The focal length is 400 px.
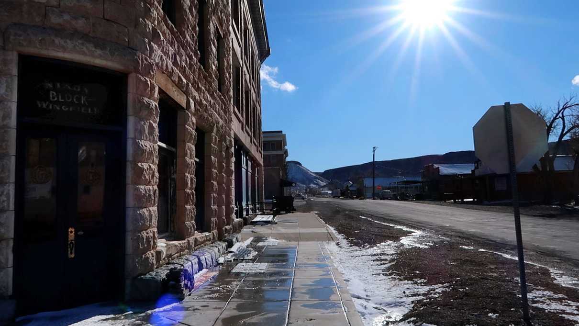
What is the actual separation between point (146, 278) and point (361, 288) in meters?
3.34

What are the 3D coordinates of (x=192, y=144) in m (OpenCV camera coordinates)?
(-1.93, -0.37, 7.91)

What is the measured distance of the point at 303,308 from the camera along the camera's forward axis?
5230 mm

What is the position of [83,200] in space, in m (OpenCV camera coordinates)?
(-2.75, 0.50, 5.32)

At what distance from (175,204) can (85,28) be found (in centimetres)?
356

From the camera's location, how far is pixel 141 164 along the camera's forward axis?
570 cm

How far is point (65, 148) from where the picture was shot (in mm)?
5219

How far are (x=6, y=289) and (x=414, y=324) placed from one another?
15.4 feet

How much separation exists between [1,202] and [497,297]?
252 inches

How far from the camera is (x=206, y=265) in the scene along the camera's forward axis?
25.7 feet

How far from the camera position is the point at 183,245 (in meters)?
7.14

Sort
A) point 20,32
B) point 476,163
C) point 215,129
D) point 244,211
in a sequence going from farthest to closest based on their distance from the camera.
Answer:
point 476,163, point 244,211, point 215,129, point 20,32

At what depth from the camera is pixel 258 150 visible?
2661 centimetres

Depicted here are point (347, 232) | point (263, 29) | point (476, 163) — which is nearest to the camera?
point (347, 232)

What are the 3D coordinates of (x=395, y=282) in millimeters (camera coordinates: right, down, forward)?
(1824, 2041, 6828)

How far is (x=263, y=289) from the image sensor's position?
250 inches

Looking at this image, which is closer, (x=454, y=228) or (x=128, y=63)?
(x=128, y=63)

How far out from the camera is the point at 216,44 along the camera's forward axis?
11.0 metres

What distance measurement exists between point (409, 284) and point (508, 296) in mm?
1508

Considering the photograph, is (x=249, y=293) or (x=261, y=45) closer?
(x=249, y=293)

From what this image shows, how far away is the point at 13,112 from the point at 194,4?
5.06m

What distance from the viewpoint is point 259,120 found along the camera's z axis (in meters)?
28.0

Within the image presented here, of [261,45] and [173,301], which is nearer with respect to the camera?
[173,301]
